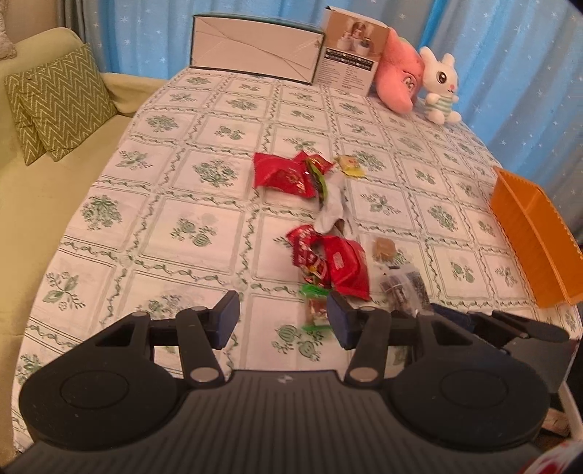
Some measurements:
### Which sits closer to the frame's right border: the white rabbit plush or the dark red snack wrapper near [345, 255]?
the white rabbit plush

### If paper is unrolled rightward across the image from beyond both, which of the dark red snack wrapper or the white rabbit plush vanishes under it first?
the dark red snack wrapper

### If you convert top-origin pixel y to y-up coordinates using y' = height - y, which has the smaller y', the white rabbit plush or the dark red snack wrapper?
the dark red snack wrapper

### If you slide a card upward over the picture from the bottom, which of the dark red snack wrapper or the white rabbit plush disappears sooner?
the dark red snack wrapper

